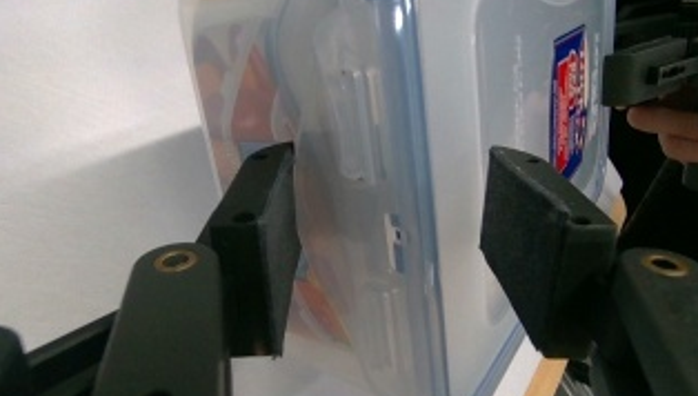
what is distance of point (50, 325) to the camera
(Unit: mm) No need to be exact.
121
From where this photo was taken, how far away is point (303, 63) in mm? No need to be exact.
108
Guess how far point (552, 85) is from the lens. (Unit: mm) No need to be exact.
193
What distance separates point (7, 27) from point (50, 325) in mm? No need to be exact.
92
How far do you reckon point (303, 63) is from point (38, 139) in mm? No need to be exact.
86
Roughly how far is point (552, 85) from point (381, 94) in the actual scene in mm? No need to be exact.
126
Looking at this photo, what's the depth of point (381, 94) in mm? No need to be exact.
95
